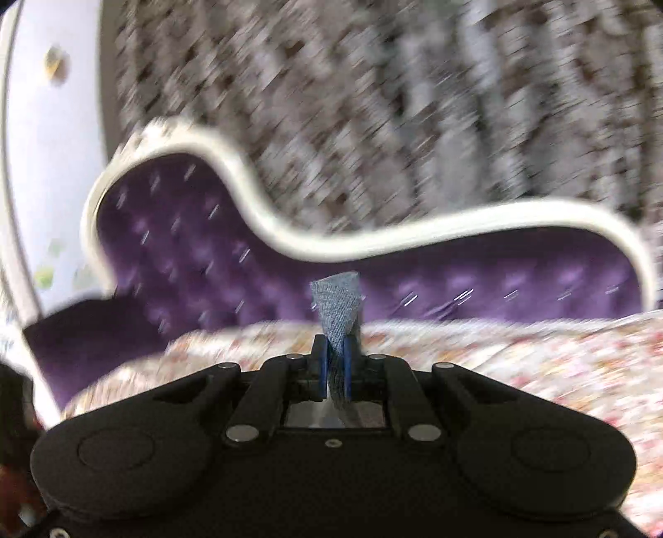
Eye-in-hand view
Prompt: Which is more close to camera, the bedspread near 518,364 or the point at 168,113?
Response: bedspread near 518,364

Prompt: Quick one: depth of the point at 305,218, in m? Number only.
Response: 0.605

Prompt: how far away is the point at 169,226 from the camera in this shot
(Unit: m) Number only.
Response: 0.622

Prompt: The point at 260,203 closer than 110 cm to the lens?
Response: yes

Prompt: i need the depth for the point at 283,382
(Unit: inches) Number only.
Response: 3.1

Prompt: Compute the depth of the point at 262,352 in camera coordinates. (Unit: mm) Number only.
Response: 510

